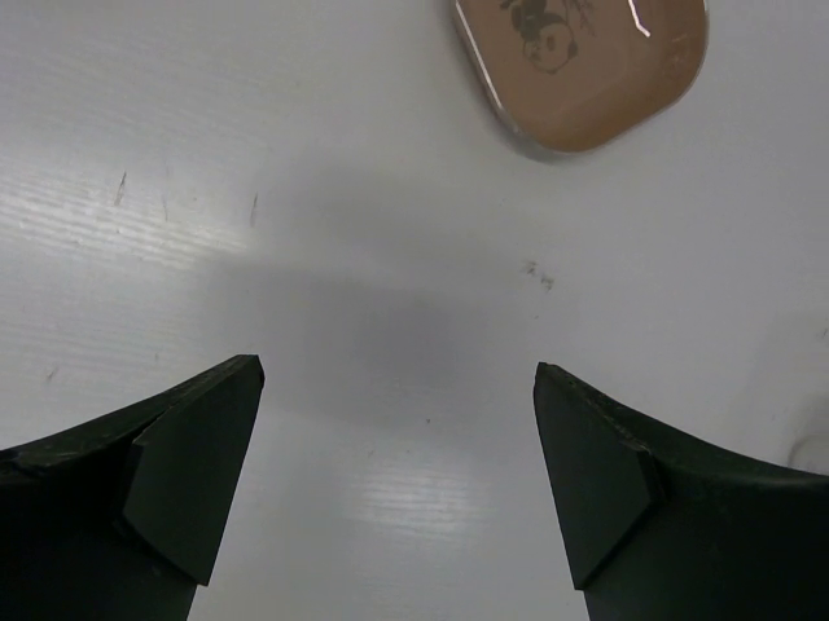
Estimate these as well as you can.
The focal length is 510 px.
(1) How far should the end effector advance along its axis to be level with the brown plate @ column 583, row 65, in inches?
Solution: Roughly 9.1 inches
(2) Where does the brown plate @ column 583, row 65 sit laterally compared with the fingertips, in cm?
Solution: Right 10.7 centimetres
